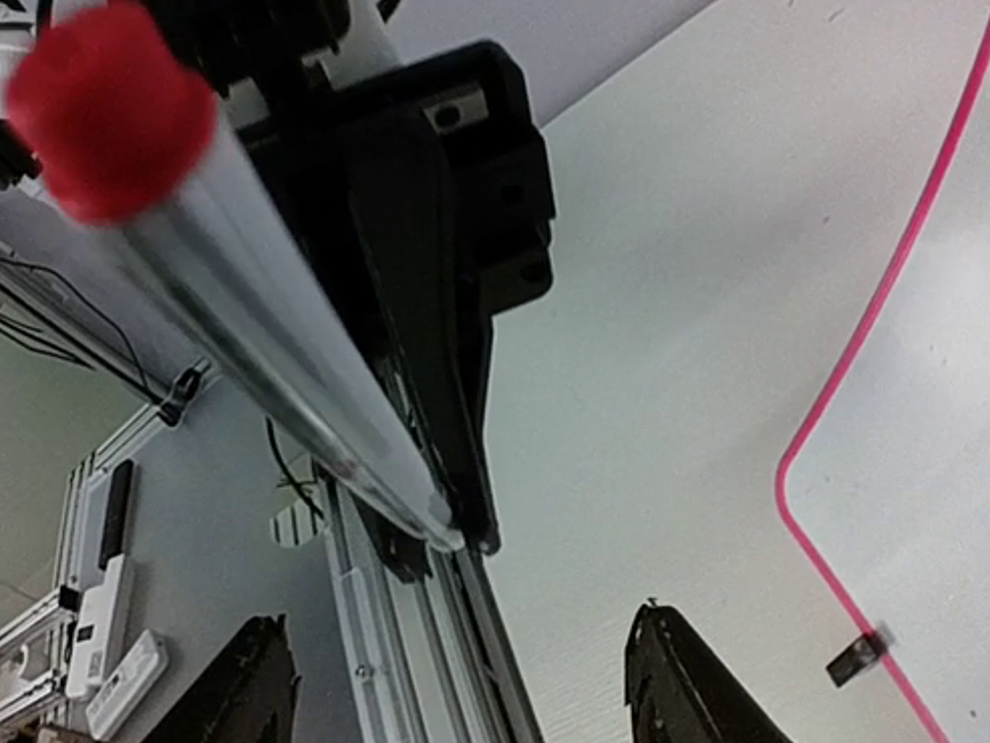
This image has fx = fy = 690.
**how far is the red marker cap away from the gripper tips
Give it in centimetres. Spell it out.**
nine centimetres

